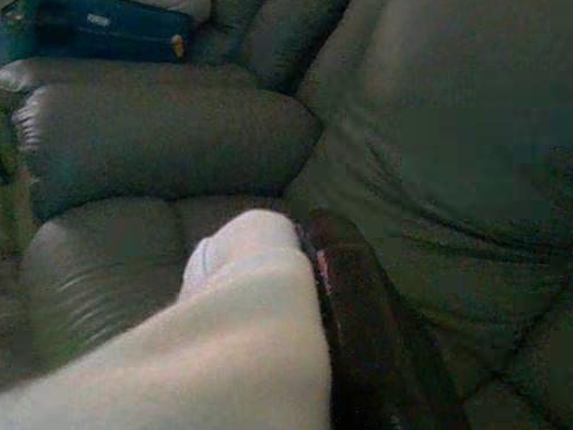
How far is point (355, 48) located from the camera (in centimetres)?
93.2

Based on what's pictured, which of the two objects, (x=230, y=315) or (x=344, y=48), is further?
(x=344, y=48)

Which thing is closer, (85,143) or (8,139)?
(85,143)

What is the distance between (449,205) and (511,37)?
0.847 feet

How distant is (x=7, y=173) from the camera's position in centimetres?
88.7

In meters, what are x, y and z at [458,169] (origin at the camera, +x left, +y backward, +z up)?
(-0.258, -0.706, 0.068)

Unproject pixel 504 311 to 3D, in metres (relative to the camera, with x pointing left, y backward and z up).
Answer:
(-0.310, -0.682, -0.137)

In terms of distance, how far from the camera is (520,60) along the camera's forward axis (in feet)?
2.18

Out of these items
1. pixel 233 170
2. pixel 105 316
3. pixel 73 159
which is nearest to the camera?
pixel 105 316

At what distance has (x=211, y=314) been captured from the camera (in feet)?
0.21

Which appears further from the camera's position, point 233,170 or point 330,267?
point 233,170

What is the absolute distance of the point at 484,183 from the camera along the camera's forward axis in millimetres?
690

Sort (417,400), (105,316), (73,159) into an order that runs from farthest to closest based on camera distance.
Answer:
1. (73,159)
2. (105,316)
3. (417,400)

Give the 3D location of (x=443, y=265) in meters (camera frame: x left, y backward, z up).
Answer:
(-0.235, -0.710, -0.076)

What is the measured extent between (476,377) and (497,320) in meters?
0.09

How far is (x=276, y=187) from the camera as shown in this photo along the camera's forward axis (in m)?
0.89

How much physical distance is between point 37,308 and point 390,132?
23.05 inches

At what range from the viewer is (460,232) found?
2.341 ft

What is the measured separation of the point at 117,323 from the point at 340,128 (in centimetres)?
51.1

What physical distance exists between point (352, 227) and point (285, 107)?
866 millimetres

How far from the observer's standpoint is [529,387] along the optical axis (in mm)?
651

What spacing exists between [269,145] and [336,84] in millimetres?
209

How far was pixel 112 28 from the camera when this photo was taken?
982 millimetres
